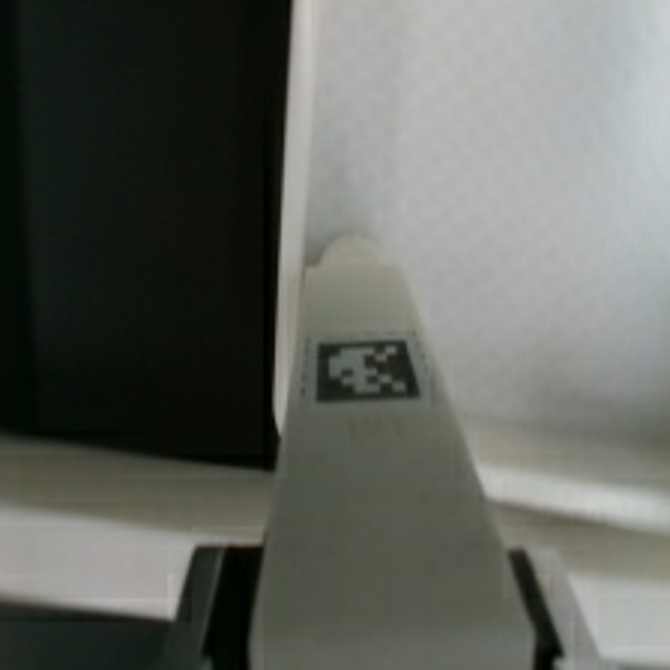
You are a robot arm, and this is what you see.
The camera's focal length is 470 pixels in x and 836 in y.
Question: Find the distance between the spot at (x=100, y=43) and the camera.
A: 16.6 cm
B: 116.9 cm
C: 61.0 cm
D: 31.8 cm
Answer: A

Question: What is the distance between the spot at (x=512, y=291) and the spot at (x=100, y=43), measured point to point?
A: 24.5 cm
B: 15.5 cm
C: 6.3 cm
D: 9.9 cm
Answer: B

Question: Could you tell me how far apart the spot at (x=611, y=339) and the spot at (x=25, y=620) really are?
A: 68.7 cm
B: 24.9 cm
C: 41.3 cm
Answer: B

